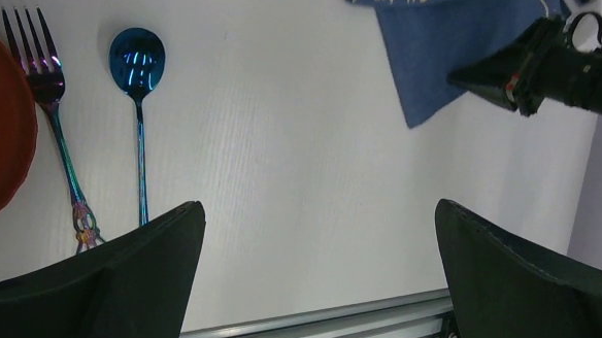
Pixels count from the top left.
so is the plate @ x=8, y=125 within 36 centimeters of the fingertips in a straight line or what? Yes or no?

yes

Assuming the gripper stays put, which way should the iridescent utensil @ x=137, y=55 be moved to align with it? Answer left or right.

right

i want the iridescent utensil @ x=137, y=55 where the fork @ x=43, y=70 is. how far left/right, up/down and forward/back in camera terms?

left 5.9 centimeters / down 1.4 centimeters / back 1.5 centimeters

